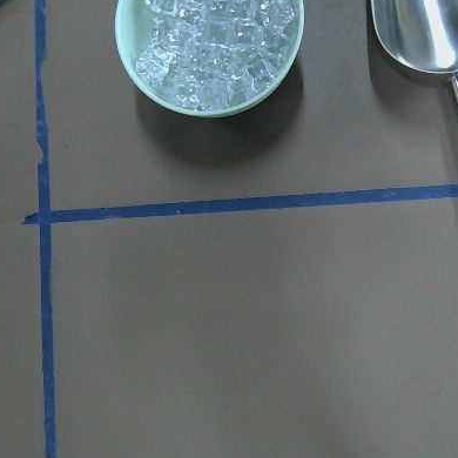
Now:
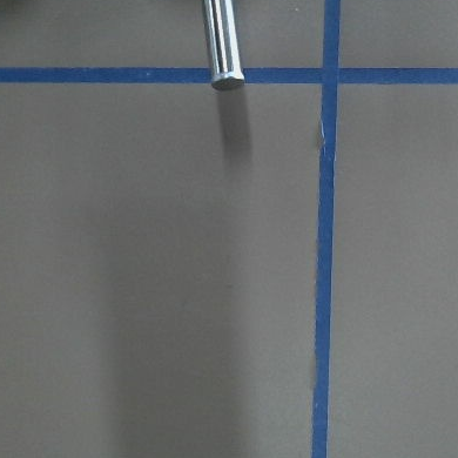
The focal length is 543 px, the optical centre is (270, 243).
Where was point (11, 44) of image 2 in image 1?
[271, 176]
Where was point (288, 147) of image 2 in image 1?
out of view
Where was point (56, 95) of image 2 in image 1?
[313, 216]
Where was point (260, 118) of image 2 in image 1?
out of view
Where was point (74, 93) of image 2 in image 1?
[329, 213]
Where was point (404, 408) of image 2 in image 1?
out of view
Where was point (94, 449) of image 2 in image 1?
out of view
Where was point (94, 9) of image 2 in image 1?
[342, 144]
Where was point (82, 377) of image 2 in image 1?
out of view
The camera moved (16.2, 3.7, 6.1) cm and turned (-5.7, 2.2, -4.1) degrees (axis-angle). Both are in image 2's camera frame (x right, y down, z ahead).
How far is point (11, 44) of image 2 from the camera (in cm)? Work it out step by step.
Same point in image 1: (271, 176)
Lens distortion: small
Without the rotation = (271, 176) rotated by (5.7, -2.2, 4.1) degrees = (257, 120)
Disparity in x = 257 − 11 = 246 px
Pixels from centre = 257 − 270 = -13 px
Depth = (focal length × move right − pixels from centre × move ahead) / disparity = (543 × 16.2 − (-13) × 6.1) / 246 = (8796.6 − (-79.3)) / 246 = 8875.9 / 246 = 36.1 cm
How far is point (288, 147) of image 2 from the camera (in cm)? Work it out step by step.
Same point in image 1: out of view, so can't triangulate
Depth by eye ≈ 35.2 cm
